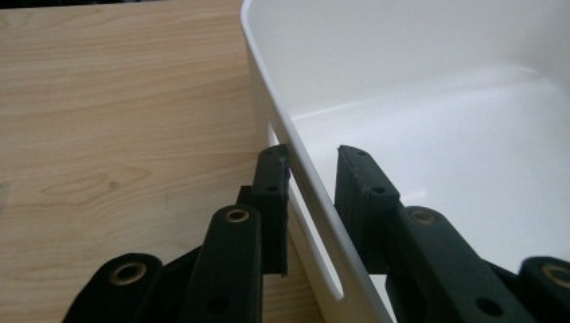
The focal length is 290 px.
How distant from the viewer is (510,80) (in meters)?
0.255

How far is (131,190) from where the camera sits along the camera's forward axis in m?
0.176

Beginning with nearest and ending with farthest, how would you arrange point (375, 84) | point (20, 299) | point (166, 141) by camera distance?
point (20, 299) → point (166, 141) → point (375, 84)

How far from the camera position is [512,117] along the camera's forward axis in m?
0.236

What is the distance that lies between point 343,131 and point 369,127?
2.1cm

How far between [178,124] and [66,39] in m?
0.142

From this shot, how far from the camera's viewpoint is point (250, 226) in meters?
0.069

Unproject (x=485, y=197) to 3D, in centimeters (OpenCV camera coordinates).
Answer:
(13.5, 2.4, 19.5)

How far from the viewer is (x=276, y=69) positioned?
0.182 meters

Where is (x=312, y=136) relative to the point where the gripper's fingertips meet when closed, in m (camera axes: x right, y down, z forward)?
(0.010, -0.025, 0.091)

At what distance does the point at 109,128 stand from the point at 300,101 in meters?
0.134

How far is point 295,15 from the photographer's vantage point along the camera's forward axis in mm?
161

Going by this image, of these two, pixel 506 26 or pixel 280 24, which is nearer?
pixel 280 24

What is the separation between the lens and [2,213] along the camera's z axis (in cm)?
16.5

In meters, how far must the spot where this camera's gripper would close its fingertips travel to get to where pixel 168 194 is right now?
0.103

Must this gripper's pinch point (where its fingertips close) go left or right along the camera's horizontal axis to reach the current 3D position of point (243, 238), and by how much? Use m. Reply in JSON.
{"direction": "left", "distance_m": 0.019}

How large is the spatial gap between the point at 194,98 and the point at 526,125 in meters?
0.263

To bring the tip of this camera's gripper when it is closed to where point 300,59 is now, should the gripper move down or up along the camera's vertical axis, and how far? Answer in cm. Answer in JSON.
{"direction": "up", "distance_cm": 7.1}

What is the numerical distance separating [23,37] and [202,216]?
0.233m

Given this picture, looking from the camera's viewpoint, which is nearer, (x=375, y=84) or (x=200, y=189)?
(x=200, y=189)

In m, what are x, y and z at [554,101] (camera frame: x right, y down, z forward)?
(0.230, -0.051, 0.247)

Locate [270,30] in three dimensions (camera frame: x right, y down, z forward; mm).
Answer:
(-8, -73, 162)

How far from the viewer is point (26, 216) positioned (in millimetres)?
165

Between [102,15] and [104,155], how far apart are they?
0.162 meters

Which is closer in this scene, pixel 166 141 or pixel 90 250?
pixel 90 250

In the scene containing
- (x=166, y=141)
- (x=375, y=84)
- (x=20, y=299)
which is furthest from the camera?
(x=375, y=84)

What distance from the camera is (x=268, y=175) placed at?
87mm
